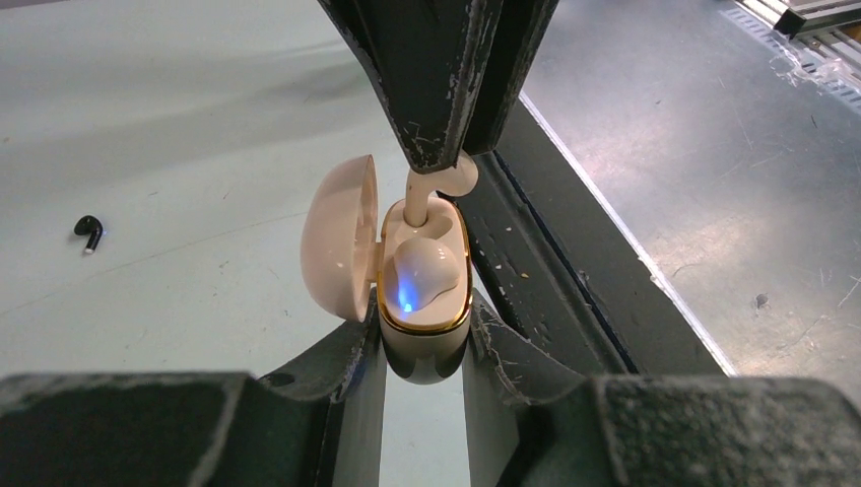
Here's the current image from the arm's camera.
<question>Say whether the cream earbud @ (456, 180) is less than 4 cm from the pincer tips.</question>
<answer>no</answer>
